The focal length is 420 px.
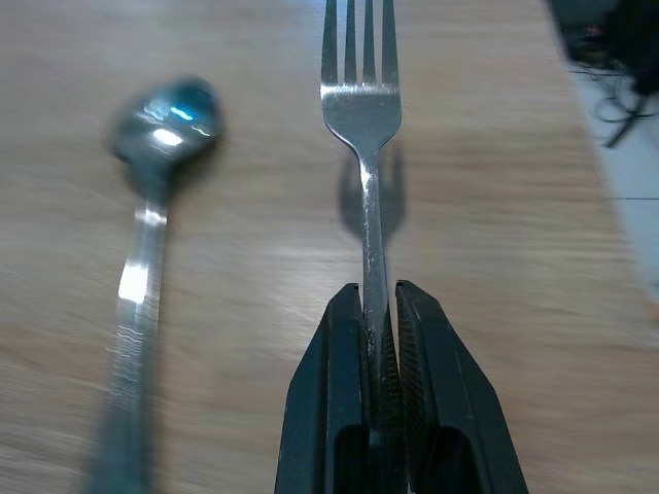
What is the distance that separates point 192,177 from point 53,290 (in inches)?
2.24

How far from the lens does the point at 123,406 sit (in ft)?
0.363

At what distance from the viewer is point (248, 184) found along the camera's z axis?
0.476 ft

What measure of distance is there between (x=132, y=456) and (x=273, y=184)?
0.089 metres

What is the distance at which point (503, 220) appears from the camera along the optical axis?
0.431 feet

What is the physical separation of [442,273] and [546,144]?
0.216 feet

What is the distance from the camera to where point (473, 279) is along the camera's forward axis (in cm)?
12.2

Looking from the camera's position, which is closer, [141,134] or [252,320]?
[252,320]

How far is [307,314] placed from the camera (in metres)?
0.120

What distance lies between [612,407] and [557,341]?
0.019m

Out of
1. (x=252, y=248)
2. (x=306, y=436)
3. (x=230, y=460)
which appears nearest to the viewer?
(x=306, y=436)

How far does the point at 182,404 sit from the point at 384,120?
0.336ft

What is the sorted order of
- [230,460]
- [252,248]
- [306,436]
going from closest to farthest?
[306,436] < [230,460] < [252,248]

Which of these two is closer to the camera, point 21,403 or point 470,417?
point 470,417

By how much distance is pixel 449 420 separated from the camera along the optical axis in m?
0.064

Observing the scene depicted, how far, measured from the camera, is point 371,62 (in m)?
0.139

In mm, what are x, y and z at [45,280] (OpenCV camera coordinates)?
(-90, 12, 131)

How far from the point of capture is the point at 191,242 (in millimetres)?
135

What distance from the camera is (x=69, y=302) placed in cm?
12.7

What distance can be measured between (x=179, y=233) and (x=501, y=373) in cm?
10.6

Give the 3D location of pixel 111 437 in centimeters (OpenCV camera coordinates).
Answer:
(-5.7, 5.1, 10.7)

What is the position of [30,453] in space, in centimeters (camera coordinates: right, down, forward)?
(-7.6, 5.4, 10.6)

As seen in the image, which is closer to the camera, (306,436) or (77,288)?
(306,436)
